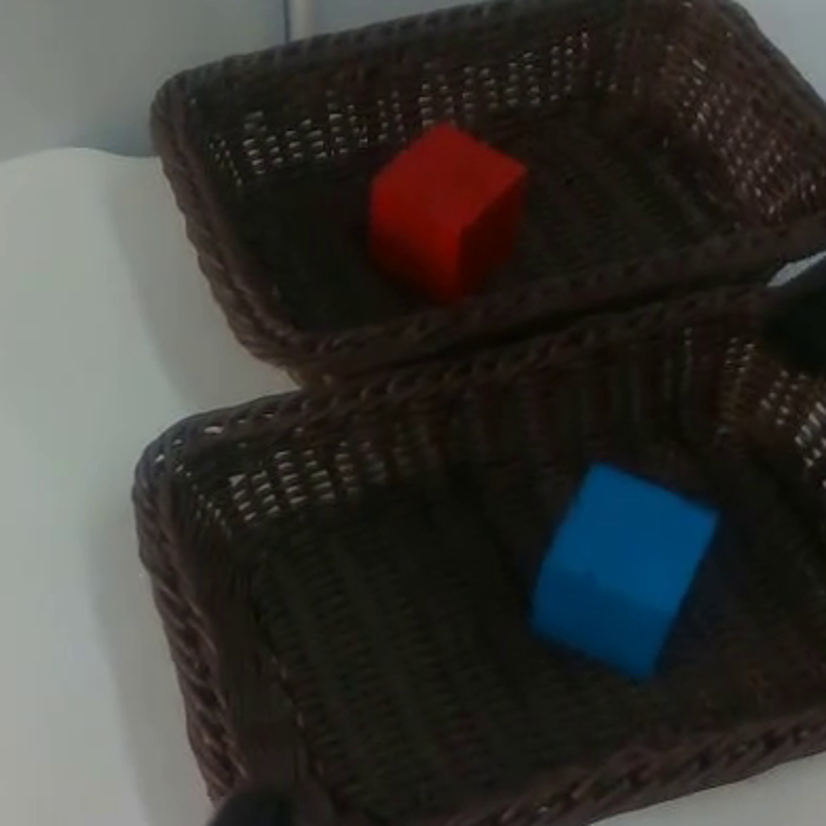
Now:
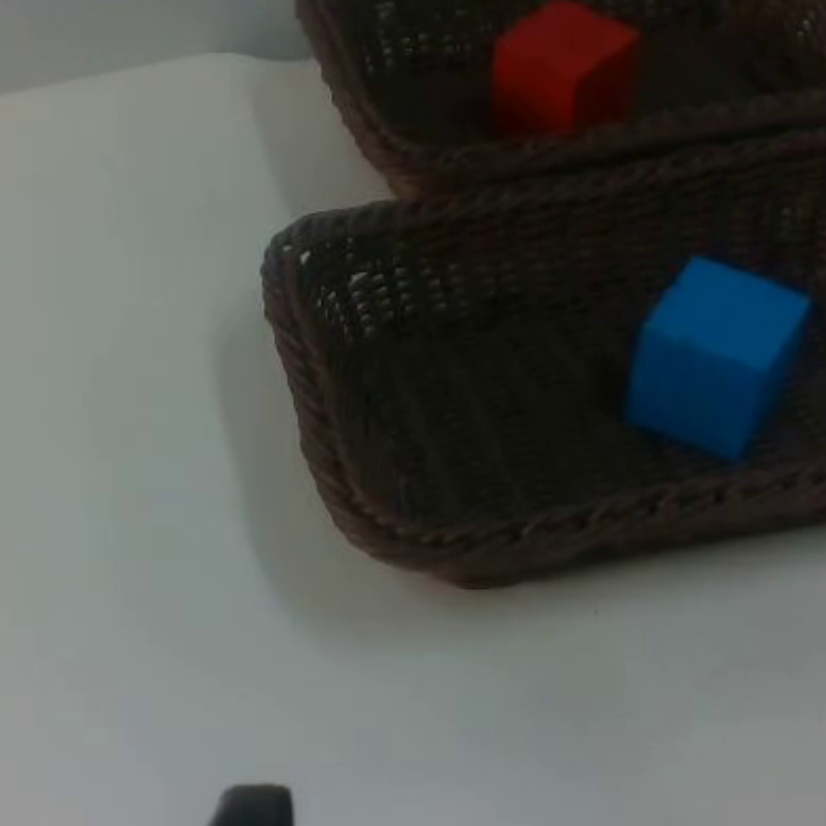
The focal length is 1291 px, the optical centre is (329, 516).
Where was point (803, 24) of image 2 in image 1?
[697, 118]
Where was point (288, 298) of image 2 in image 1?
[164, 538]
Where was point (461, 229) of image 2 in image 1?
[347, 424]
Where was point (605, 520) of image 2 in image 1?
[517, 820]
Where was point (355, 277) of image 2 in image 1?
[236, 480]
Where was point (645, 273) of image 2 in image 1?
[543, 447]
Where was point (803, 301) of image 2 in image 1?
[711, 516]
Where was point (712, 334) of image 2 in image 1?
[619, 567]
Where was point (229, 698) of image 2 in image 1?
out of view
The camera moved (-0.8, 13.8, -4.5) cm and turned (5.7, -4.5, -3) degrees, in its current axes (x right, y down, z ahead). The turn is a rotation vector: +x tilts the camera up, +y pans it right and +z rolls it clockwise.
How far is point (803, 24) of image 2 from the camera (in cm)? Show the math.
Same point in image 1: (697, 118)
Lens distortion: small
With the camera's turn undone = (697, 118) rotated by (-5.7, 4.5, 3) degrees = (816, 269)
Parallax in y = 269 - 24 = 245 px
Pixels from centre = 269 - 516 = -247 px
Depth = (focal length × move down - pixels from centre × move ahead) / parallax = (1291 × 13.8 - (-247) × (-4.5)) / 245 = (17815.8 - 1111.5) / 245 = 16704.3 / 245 = 68.2 cm
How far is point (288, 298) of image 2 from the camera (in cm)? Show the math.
Same point in image 1: (164, 538)
Lens distortion: small
With the camera's turn undone = (164, 538) rotated by (-5.7, 4.5, 3) degrees = (261, 660)
Parallax in y = 660 - 298 = 362 px
Pixels from centre = 660 - 516 = 144 px
Depth = (focal length × move down - pixels from centre × move ahead) / parallax = (1291 × 13.8 - 144 × (-4.5)) / 362 = (17815.8 - (-648)) / 362 = 18463.8 / 362 = 51.0 cm
